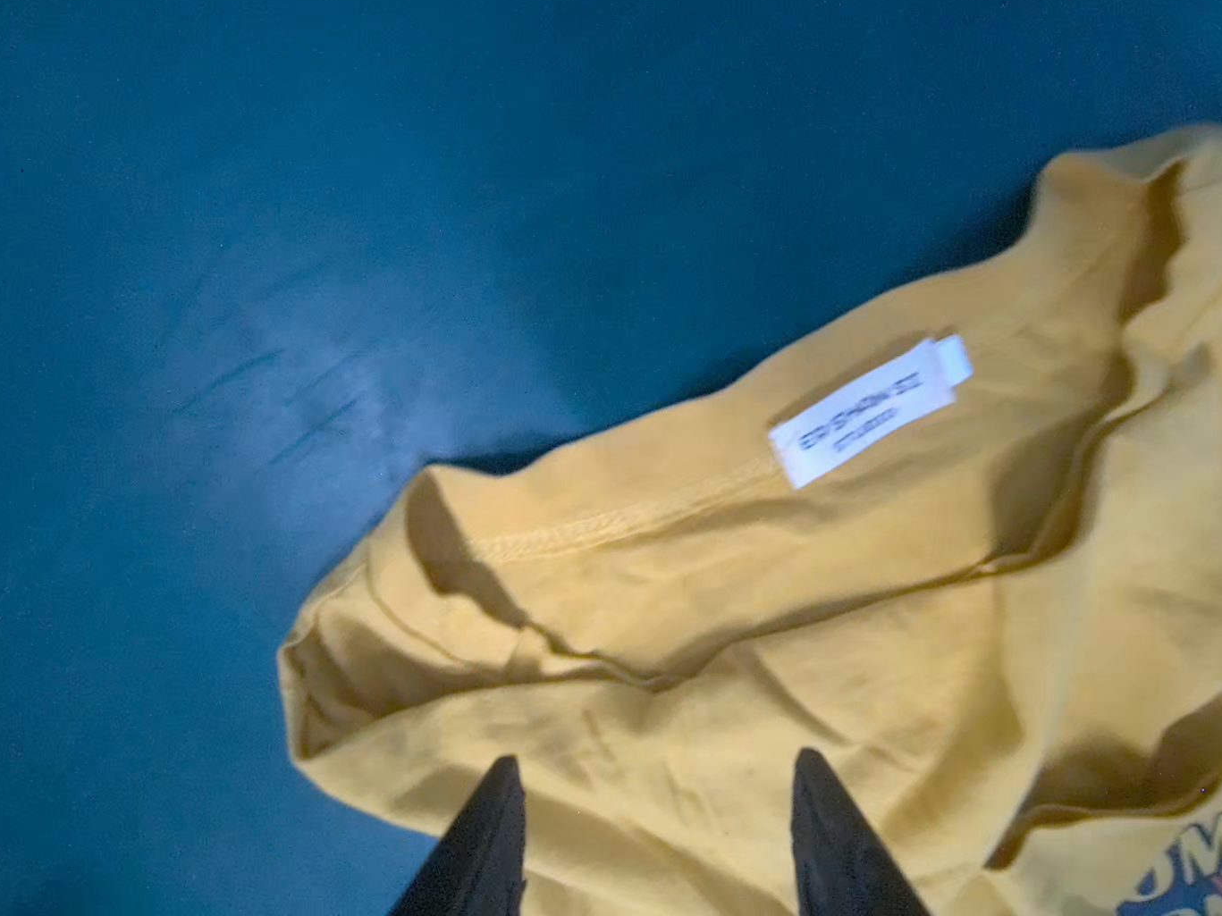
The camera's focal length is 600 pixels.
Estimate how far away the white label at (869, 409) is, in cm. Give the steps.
True size ~ 4.2 cm
Opposite edges: (780, 460), (943, 368)
Size in pixels = sqrt((943 - 780)**2 + (460 - 368)**2) = 187 px
Distance = focal length * true size / size in pixels = 600 * 4.2 / 187 = 13.5 cm
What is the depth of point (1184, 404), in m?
0.142
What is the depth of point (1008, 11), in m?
0.121
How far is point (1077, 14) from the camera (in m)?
0.122
